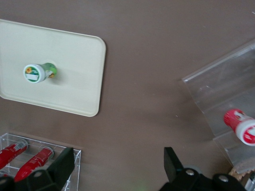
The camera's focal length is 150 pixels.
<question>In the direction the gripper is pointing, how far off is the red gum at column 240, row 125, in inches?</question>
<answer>~7 in</answer>
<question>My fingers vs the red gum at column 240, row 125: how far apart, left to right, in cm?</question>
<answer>25 cm to the right</answer>
